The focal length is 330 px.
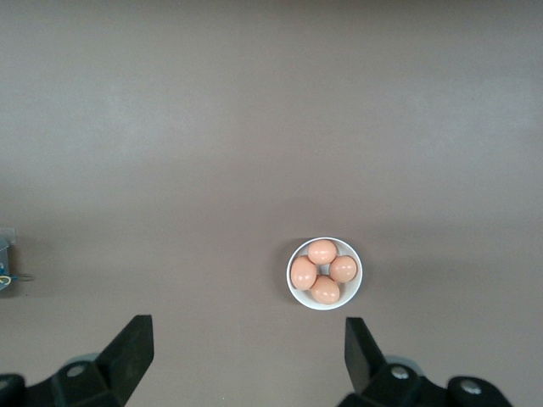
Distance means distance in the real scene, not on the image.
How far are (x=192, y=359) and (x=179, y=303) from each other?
0.10 metres

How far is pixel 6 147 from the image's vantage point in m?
0.53

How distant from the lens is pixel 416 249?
1.824 feet

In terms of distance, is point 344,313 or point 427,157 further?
point 344,313

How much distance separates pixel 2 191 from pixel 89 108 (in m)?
0.20

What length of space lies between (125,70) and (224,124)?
0.17 m

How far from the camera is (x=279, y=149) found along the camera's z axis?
0.53 metres

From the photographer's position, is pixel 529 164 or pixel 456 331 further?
pixel 456 331

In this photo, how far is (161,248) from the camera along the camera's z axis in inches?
21.72

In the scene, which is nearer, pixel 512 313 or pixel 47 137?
pixel 47 137

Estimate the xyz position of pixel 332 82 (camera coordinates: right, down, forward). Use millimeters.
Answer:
(93, -193, 518)

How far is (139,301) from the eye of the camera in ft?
1.85

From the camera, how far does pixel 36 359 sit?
57.6 centimetres

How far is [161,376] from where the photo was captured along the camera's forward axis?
1.913 feet

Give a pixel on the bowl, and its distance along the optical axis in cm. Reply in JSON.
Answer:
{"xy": [324, 272], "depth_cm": 54.2}

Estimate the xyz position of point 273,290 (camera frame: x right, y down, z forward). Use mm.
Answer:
(0, 147, 563)

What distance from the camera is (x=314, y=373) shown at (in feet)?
1.92

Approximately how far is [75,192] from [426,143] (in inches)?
22.88
